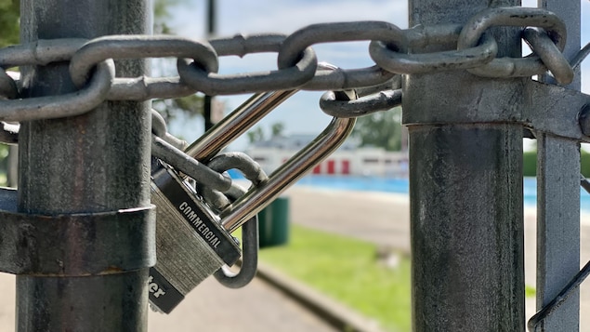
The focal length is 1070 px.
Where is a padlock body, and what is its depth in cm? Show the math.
Location: (184, 241)
Opposite edges: (171, 168), (182, 298)
Size in the image = √((182 - 171)² + (298 - 168)²) = 130 px
Physical size ≈ 4.8 cm
Distance = focal length × physical size / size in the image = 1070 × 4.8 / 130 = 39.5 cm
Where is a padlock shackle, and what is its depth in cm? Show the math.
Location: (287, 174)
Opposite edges: (223, 226), (355, 118)
Size in the image = √((355 - 223)² + (226 - 118)²) = 171 px
Physical size ≈ 6.7 cm
Distance = focal length × physical size / size in the image = 1070 × 6.7 / 171 = 41.9 cm
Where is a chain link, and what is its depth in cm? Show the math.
Location: (516, 21)
Opposite edges: (457, 44), (566, 35)
Size in the image = √((566 - 457)² + (44 - 35)²) = 109 px
Physical size ≈ 3.5 cm
Distance = focal length × physical size / size in the image = 1070 × 3.5 / 109 = 34.4 cm
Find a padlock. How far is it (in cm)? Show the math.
Location: (208, 225)
Opposite edges: (149, 286), (334, 119)
Size in the image = √((334 - 149)² + (286 - 119)²) = 249 px
Physical size ≈ 9.4 cm
Distance = focal length × physical size / size in the image = 1070 × 9.4 / 249 = 40.4 cm
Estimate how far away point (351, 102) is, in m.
0.38
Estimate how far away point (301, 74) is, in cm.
31.5
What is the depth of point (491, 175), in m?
0.35
